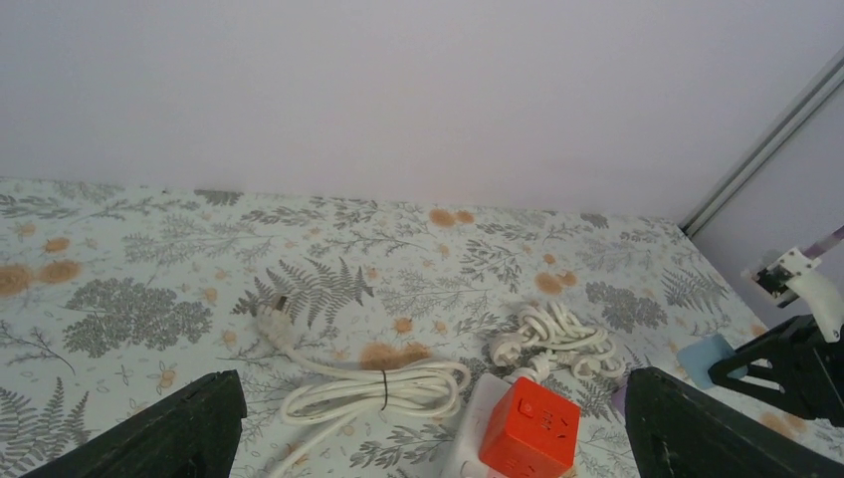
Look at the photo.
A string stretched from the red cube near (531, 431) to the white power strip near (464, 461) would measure 70 mm.
